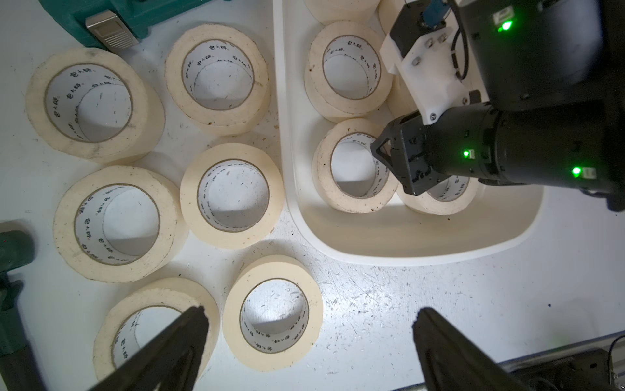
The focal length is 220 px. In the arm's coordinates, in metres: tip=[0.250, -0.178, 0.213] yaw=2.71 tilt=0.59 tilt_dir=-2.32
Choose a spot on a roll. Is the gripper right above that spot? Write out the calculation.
Roll: pixel (94, 110)
Spot straight below the gripper: (280, 249)
Offset right in the image ~ -0.224 m
Offset up in the image ~ 0.162 m
Image right, in the arm's axes = (cos(yaw), sin(yaw)) = (cos(2.71), sin(2.71)) = (-0.908, 0.418)
Image up, in the arm's axes = (-sin(yaw), cos(yaw)) = (-0.418, -0.908)
Move = offset right * image right + offset up * image up = -0.224 * (-0.908, 0.418) + 0.162 * (-0.418, -0.908) = (0.136, -0.241) m
New position = tip + move = (0.250, -0.178) + (0.136, -0.241) = (0.386, -0.419) m
Length of the move = sqrt(0.136**2 + (-0.241)**2) = 0.277 m
Lined up (within 0.02 m)? 0.277 >= 0.02, so no
